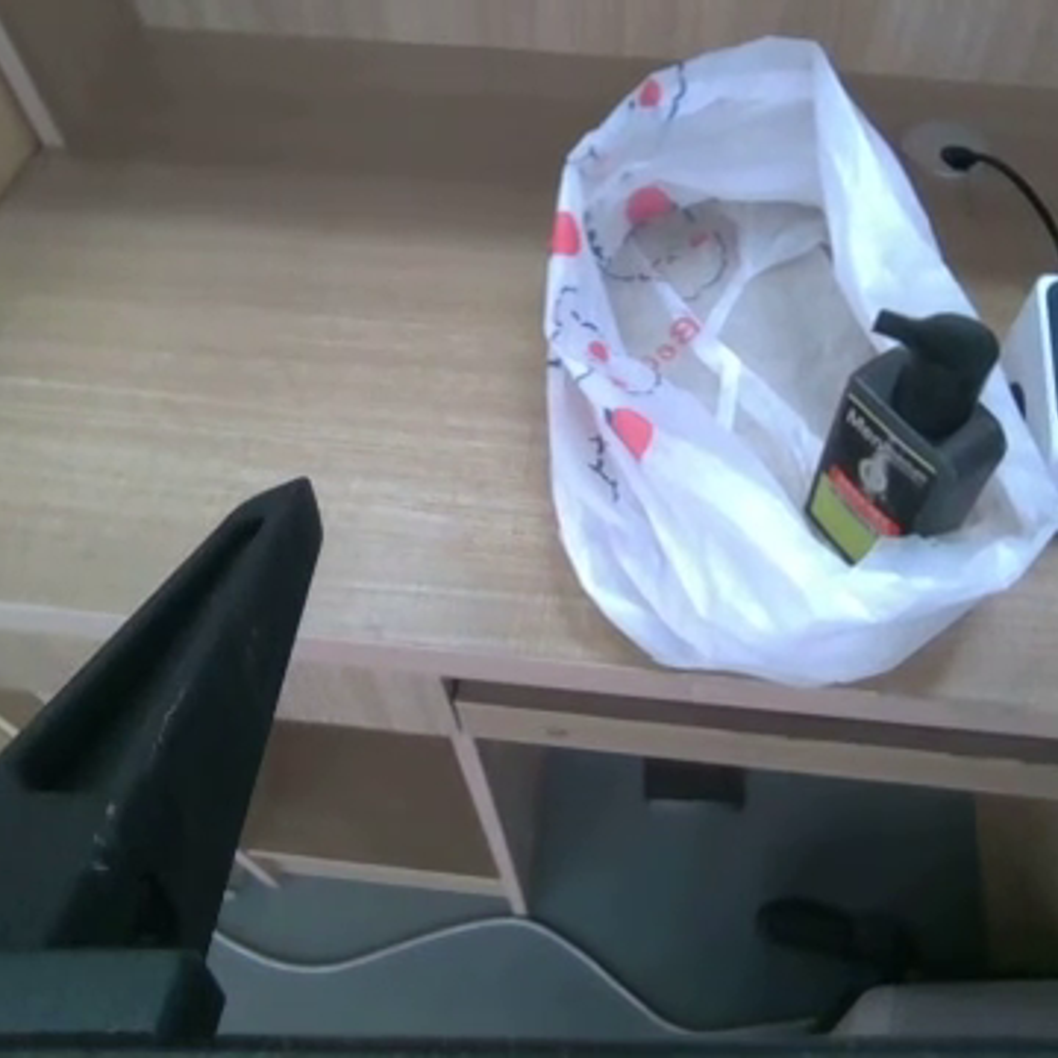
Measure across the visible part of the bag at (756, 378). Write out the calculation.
True size ~ 21.2 cm
Edge pixels: (553, 476), (955, 283)
Size in the image = sqrt((955 - 553)**2 + (476 - 283)**2) = 446 px
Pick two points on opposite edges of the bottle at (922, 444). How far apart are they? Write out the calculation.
True size ~ 6.5 cm
Edge pixels: (835, 415), (994, 468)
Size in the image = sqrt((994 - 835)**2 + (468 - 415)**2) = 168 px
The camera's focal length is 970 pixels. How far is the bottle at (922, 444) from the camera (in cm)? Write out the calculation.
Distance from the camera = focal length * true size / size in the image = 970 * 6.5 / 168 = 37.5 cm
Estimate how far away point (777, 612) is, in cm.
35.0
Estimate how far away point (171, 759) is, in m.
0.088
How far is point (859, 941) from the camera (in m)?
1.012
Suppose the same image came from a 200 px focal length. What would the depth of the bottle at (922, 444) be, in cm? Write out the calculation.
Distance from the camera = focal length * true size / size in the image = 200 * 6.5 / 168 = 7.7 cm
